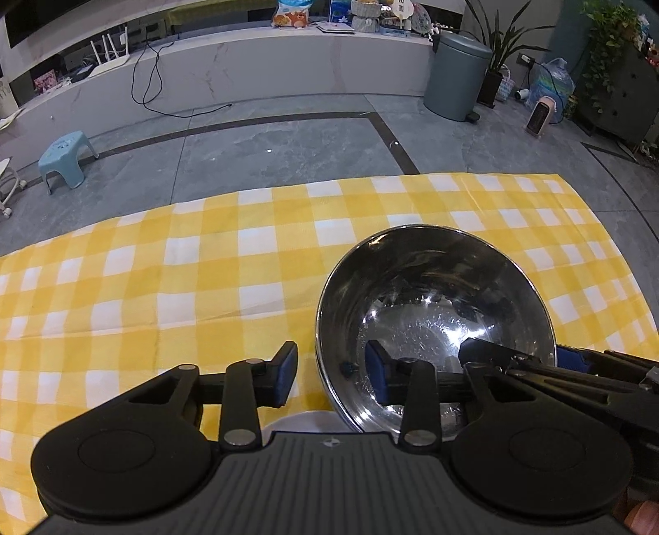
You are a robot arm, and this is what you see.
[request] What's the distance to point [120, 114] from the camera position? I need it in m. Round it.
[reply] 1.02 meters
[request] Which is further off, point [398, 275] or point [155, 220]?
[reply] point [155, 220]
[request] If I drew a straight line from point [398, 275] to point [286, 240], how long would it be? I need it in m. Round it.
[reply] 0.11 meters
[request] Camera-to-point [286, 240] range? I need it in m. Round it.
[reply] 0.25 meters
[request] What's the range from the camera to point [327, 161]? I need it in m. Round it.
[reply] 0.97 meters
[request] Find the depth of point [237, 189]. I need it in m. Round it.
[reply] 0.87 meters
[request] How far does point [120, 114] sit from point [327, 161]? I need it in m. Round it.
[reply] 1.02 meters
